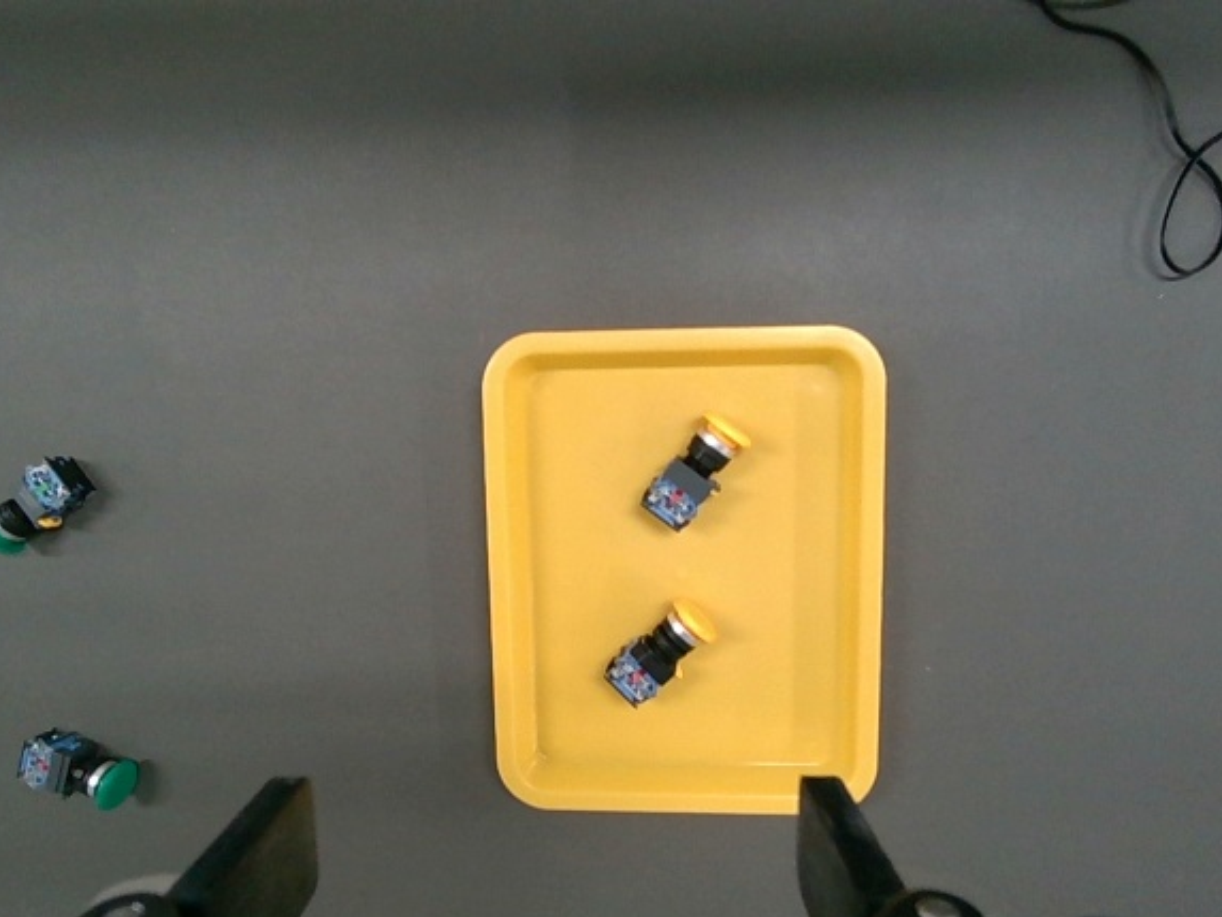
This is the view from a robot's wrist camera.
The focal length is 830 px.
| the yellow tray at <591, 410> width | 26 centimetres |
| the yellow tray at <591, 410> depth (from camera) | 58 centimetres |
